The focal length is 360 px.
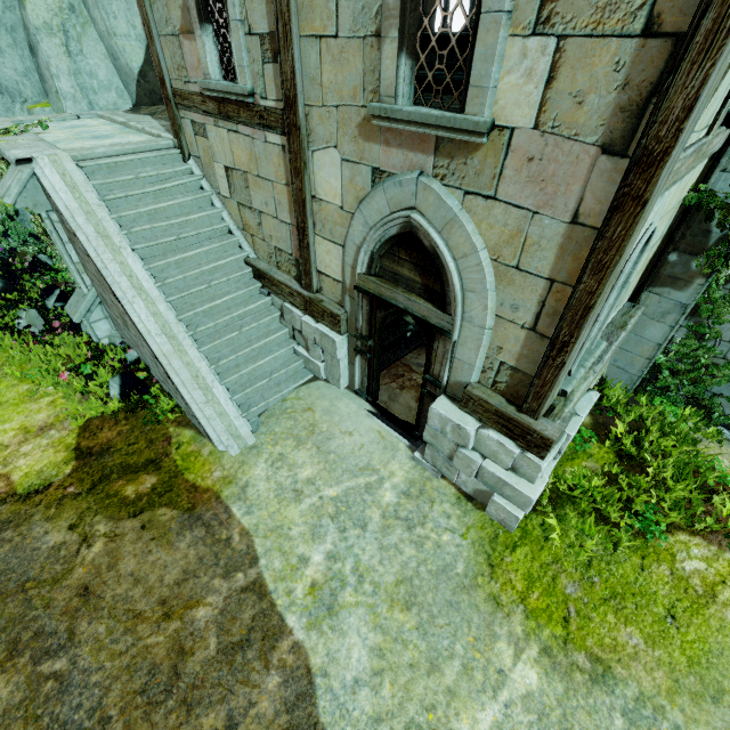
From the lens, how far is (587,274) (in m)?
3.31

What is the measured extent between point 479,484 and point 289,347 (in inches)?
175

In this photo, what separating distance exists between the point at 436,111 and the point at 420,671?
604 centimetres

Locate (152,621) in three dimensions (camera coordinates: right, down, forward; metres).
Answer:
(-2.62, 3.15, 4.50)

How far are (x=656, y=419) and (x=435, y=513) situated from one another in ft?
14.4

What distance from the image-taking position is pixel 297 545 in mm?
5203

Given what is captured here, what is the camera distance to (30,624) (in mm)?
4449

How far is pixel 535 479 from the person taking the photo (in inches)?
183

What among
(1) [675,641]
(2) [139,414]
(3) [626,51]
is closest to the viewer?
(3) [626,51]

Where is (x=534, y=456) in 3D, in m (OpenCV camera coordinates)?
(2.12, 1.15, 4.58)

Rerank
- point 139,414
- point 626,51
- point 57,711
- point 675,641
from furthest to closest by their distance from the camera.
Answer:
1. point 139,414
2. point 675,641
3. point 57,711
4. point 626,51

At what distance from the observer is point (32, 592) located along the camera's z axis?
4.70 meters

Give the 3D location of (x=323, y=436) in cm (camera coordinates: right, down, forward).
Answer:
(-75, 129, 662)

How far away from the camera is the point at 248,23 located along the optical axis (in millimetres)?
4875

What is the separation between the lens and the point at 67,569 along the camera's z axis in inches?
193

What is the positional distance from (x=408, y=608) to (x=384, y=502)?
145 centimetres

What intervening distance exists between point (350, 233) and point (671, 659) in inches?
261

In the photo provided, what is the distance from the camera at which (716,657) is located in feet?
13.9

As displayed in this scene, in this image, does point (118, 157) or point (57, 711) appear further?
point (118, 157)

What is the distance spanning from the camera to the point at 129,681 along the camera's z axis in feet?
13.4

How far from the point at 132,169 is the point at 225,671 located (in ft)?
28.0

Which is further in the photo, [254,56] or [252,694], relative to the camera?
[254,56]

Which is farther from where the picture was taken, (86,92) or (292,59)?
(86,92)
